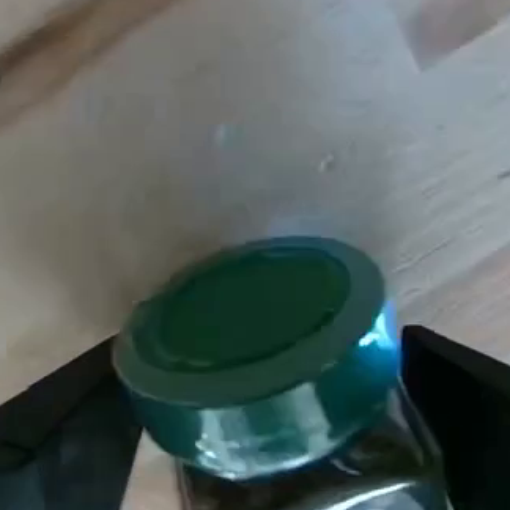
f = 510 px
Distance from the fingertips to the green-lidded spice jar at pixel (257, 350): 33 mm.
